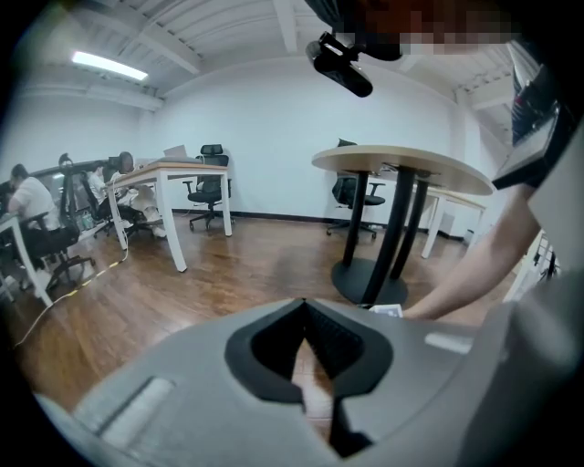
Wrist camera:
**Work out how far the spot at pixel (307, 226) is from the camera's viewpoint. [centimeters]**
Close to 173 centimeters.

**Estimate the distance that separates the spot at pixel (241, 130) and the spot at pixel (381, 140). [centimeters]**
Around 188 centimeters, point to point.

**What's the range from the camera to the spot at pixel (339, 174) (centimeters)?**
Maybe 141 centimeters.

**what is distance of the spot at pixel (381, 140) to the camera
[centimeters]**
Its depth is about 145 centimeters.

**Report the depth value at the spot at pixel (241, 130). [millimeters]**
It's 1535 millimeters away.

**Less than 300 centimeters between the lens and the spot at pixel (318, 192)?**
Yes.

